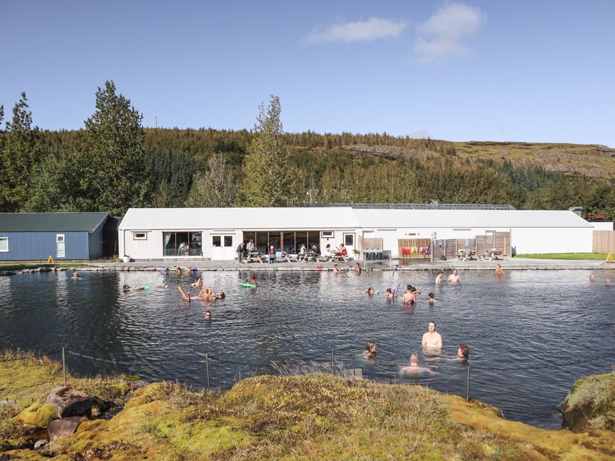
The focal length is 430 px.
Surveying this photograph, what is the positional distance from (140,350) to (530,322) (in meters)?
16.7

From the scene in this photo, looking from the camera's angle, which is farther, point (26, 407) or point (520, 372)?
point (520, 372)

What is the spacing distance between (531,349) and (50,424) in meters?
15.5

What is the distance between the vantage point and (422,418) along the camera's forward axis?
28.3 ft

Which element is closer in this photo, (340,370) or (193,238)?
(340,370)

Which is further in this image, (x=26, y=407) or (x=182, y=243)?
(x=182, y=243)

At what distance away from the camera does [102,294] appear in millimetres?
25756

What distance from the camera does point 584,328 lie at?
1911 centimetres

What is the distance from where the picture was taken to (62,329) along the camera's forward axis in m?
18.6

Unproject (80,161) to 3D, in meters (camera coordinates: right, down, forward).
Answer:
(-29.75, -9.00, 55.81)

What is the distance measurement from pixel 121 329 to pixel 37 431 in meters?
10.1

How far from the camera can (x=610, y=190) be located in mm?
69374

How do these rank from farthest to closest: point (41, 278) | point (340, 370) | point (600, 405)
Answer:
point (41, 278)
point (340, 370)
point (600, 405)

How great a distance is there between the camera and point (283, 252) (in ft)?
134

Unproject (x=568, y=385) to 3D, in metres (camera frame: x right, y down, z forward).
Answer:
(7.64, 4.56, 12.96)

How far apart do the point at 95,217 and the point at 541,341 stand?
4019 centimetres

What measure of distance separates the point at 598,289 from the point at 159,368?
2657cm

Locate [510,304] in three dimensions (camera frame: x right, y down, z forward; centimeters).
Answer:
(1074, 393, 2329)

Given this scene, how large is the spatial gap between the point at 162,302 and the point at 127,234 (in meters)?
18.2

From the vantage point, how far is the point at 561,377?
13.6 metres

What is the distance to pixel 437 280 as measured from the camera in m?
28.6

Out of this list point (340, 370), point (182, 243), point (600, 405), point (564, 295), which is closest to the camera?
point (600, 405)

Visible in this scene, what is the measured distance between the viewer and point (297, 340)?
17.1 m
